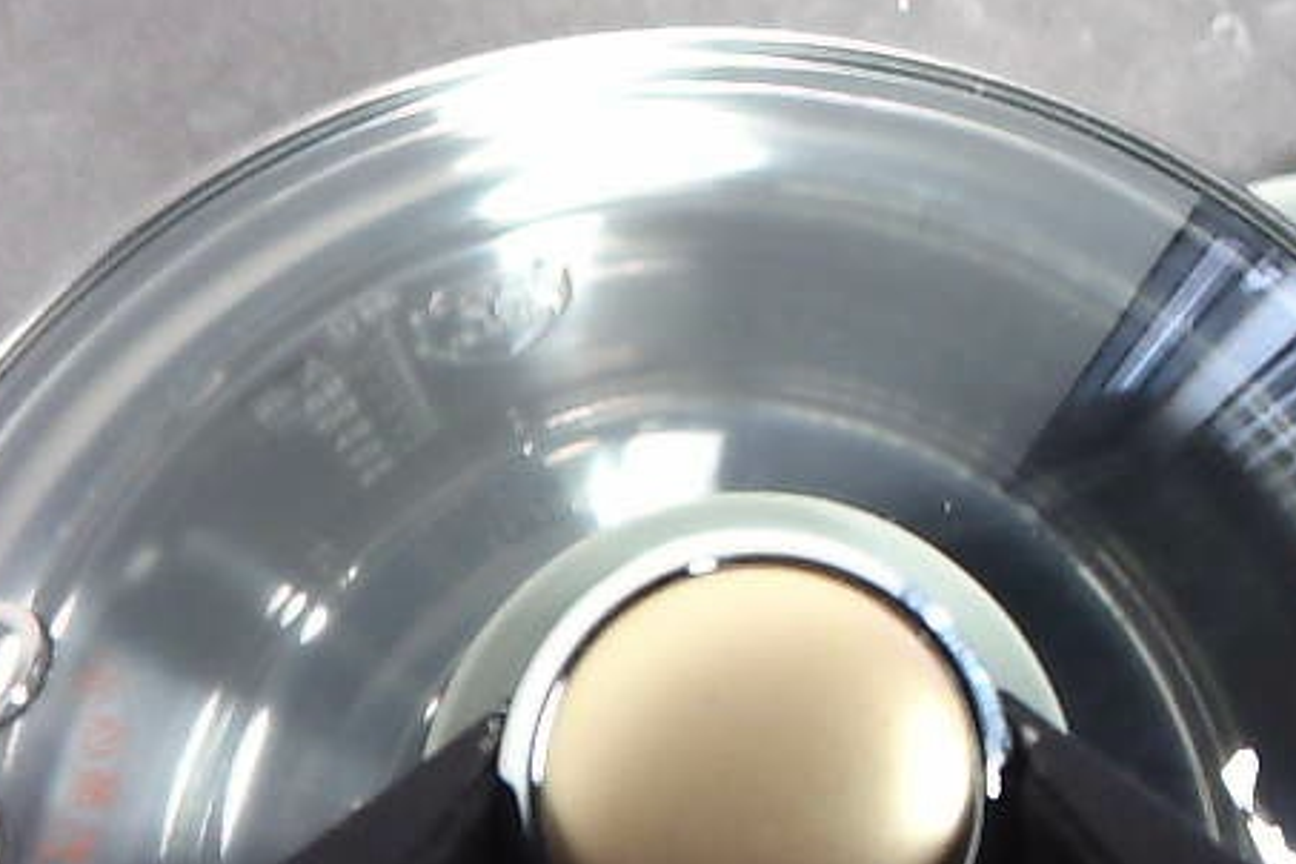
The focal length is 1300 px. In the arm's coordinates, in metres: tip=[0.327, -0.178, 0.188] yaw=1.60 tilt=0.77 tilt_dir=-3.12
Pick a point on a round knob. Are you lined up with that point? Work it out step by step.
Round knob: at (765, 782)
Where the gripper would land if it went straight down: (755, 739)
Offset right in the picture ≈ 0.001 m
Offset up in the picture ≈ -0.009 m
Picture right, in the arm's axes = (cos(yaw), sin(yaw)) = (cos(1.60), sin(1.60)) = (-0.029, 1.000)
Picture up, in the arm's axes = (-sin(yaw), cos(yaw)) = (-1.000, -0.029)
Move = offset right × picture right + offset up × picture up = 0.001 × (-0.029, 1.000) + (-0.009) × (-1.000, -0.029) = (0.009, 0.001) m
Goal = tip + move = (0.327, -0.178) + (0.009, 0.001) = (0.336, -0.177) m
Length of the move = √(0.009² + 0.001²) = 0.009 m
Lined up (within 0.02 m)? 0.009 < 0.02, so yes
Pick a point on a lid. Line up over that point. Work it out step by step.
Lid: at (567, 310)
Where the gripper would land if it went straight down: (755, 739)
Offset right in the picture ≈ -0.028 m
Offset up in the picture ≈ 0.072 m
Picture right, in the arm's axes = (cos(yaw), sin(yaw)) = (cos(1.60), sin(1.60)) = (-0.029, 1.000)
Picture up, in the arm's axes = (-sin(yaw), cos(yaw)) = (-1.000, -0.029)
Move = offset right × picture right + offset up × picture up = -0.028 × (-0.029, 1.000) + 0.072 × (-1.000, -0.029) = (-0.071, -0.030) m
Goal = tip + move = (0.327, -0.178) + (-0.071, -0.030) = (0.256, -0.208) m
Length of the move = √((-0.071)² + (-0.030)²) = 0.077 m
Lined up to begin with (within 0.02 m)? 0.077 ≥ 0.02, so no
